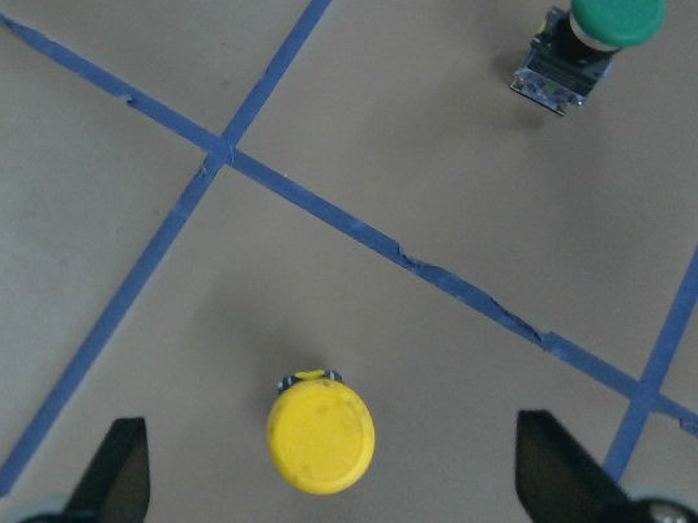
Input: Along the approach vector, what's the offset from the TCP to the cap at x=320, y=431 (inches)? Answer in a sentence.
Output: Looking down the gripper's axis, the fingertips are behind the cap at x=320, y=431 by 2.0 in.
